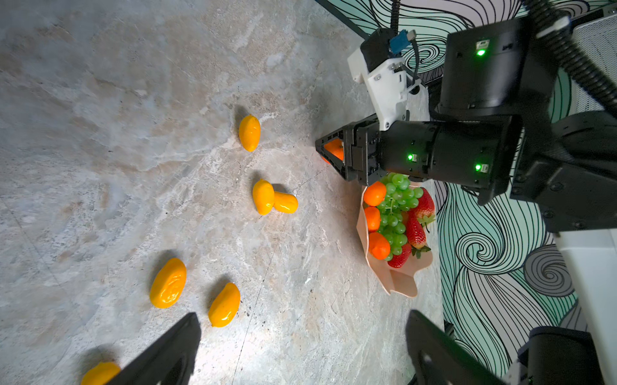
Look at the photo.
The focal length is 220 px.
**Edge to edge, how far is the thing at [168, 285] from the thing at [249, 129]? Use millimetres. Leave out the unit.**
125

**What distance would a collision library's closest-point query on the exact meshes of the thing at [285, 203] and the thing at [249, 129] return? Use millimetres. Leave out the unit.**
55

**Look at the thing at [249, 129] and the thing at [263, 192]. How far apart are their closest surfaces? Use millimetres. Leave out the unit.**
33

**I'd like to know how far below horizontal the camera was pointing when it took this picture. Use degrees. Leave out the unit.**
48

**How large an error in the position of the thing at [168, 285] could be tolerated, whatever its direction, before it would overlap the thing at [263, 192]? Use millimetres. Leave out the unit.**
90

